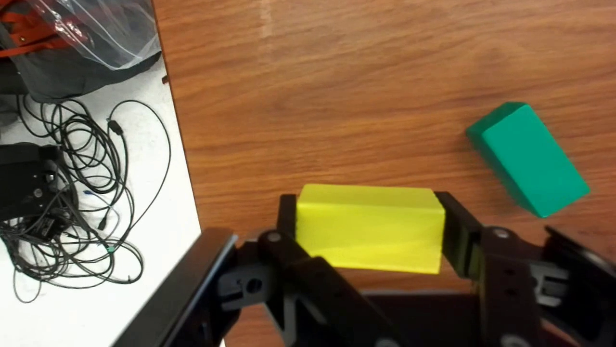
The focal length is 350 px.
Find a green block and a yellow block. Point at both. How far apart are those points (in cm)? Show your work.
Green block: pixel (510, 136), depth: about 18.7 cm
Yellow block: pixel (371, 227), depth: about 15.0 cm
Difference in the image plane: about 9.1 cm
Depth difference = 18.7 - 15.0 = 3.7 cm
Total distance = sqrt(difference in the image plane^2 + depth difference^2) = sqrt(9.1^2 + 3.7^2) = 9.8 cm
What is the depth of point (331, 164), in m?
0.251
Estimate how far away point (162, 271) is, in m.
1.153
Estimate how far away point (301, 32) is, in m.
0.237
